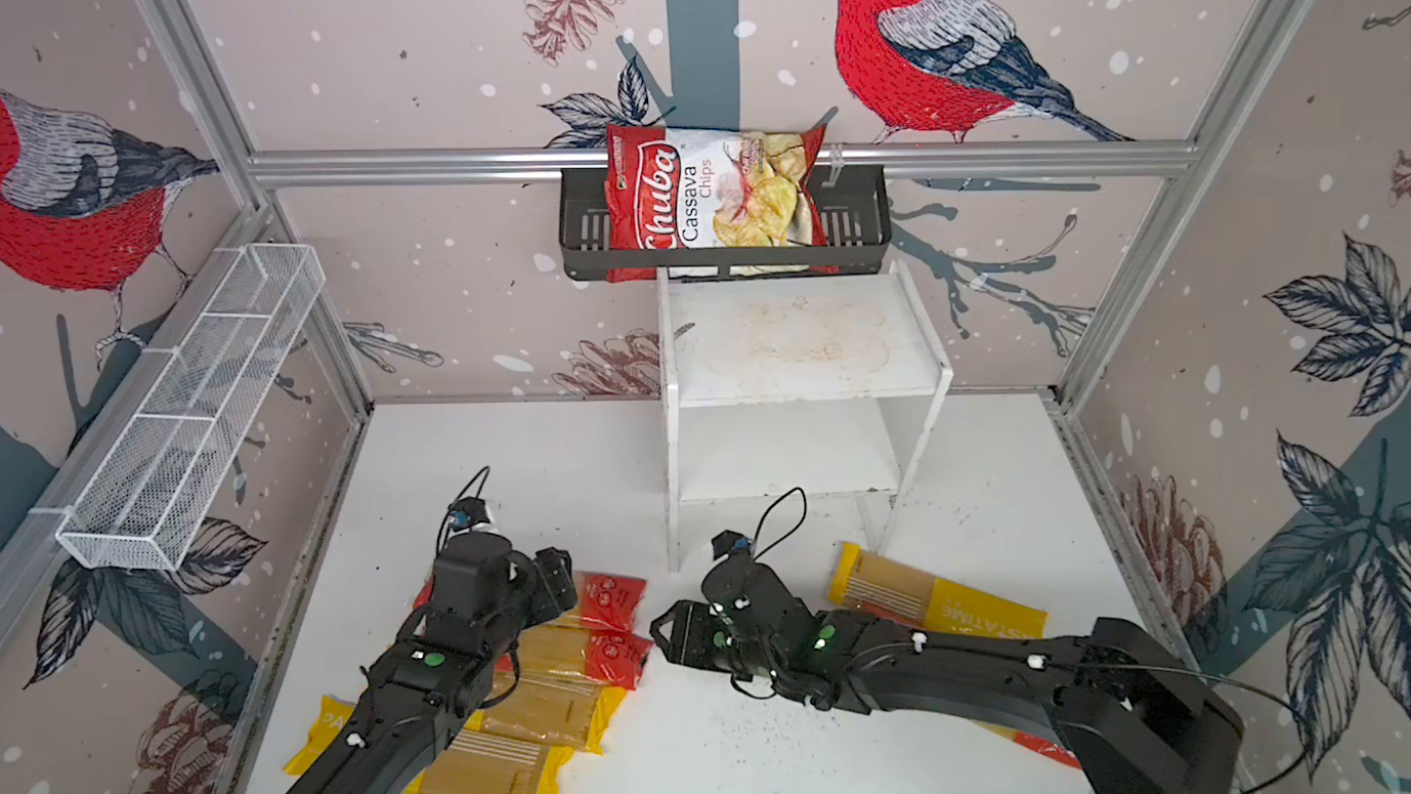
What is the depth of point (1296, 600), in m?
0.817
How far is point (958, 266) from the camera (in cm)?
110.6
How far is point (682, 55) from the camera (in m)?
0.893
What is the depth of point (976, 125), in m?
0.947
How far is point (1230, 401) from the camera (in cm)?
90.5
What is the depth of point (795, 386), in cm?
78.4
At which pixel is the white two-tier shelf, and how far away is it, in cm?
(776, 391), 77.8 cm
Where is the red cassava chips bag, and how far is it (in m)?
(663, 186), 0.881 m
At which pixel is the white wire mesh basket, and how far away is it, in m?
(137, 505), 0.710 m
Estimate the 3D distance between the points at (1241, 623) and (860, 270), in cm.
62.8
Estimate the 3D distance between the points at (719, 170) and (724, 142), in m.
0.031
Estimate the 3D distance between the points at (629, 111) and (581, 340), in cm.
37.0
